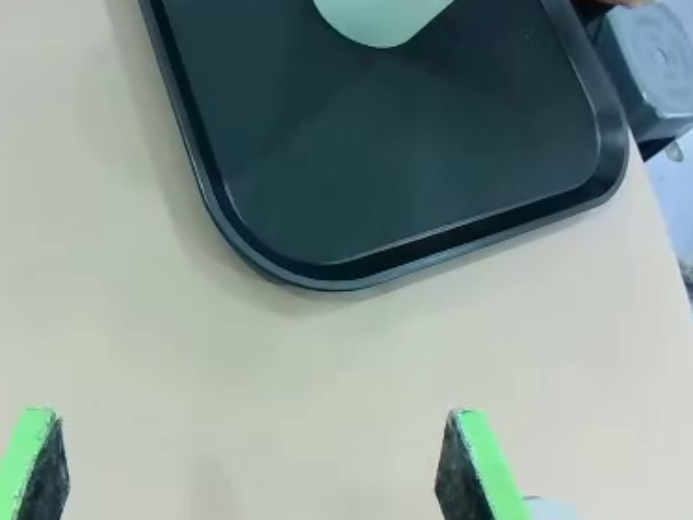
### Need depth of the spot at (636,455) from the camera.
About 352 mm.

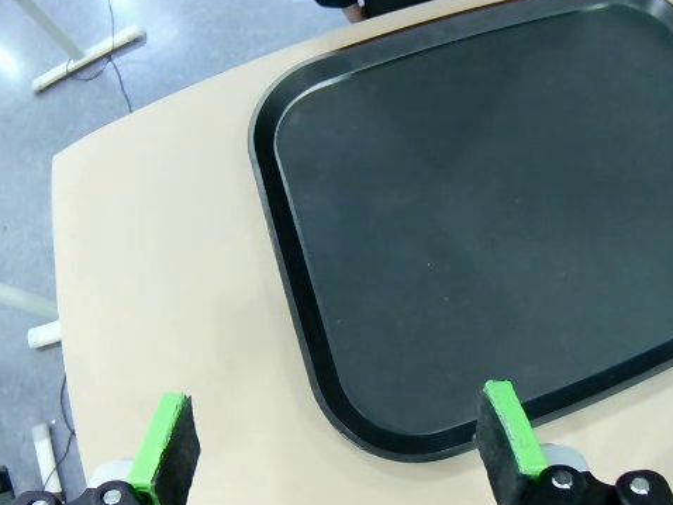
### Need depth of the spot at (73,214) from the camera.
About 353 mm.

